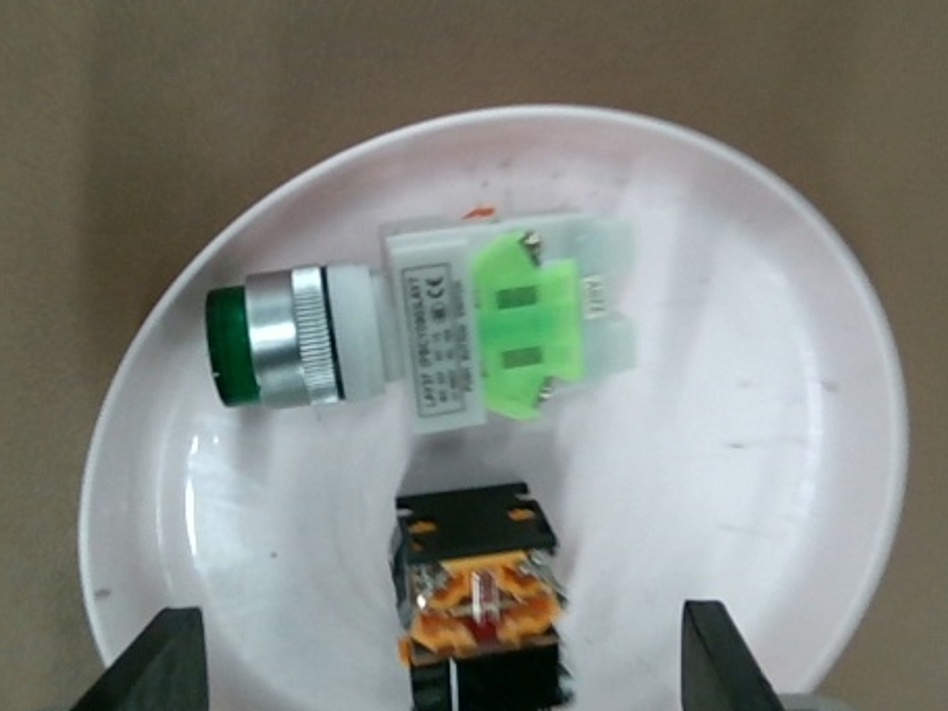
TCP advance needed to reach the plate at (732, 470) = 0.04 meters
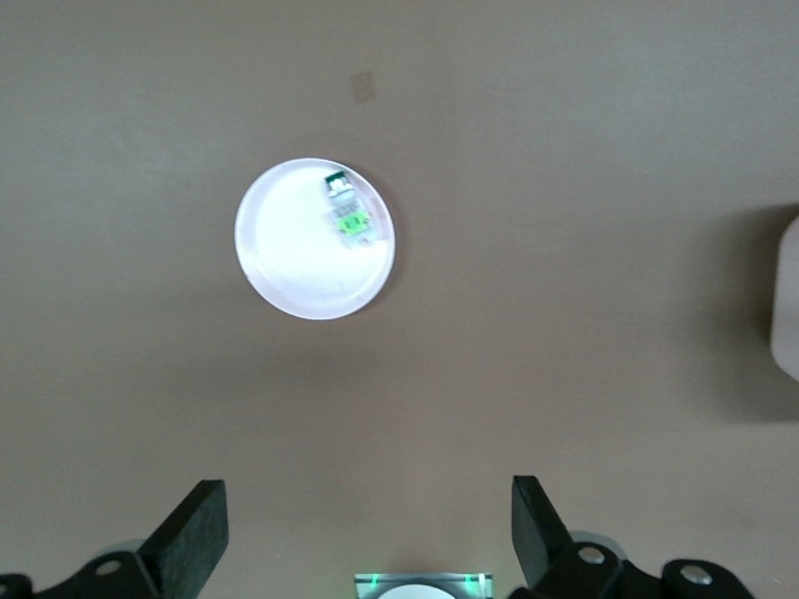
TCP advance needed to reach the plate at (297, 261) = 0.42 meters
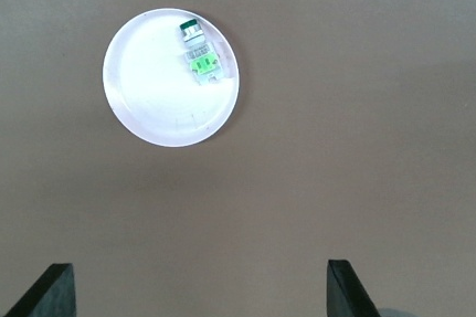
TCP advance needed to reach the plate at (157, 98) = 0.43 meters
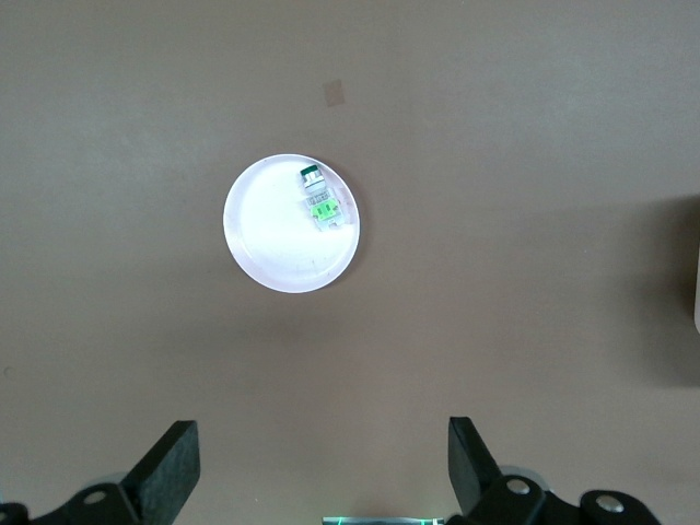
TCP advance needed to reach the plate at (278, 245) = 0.43 meters
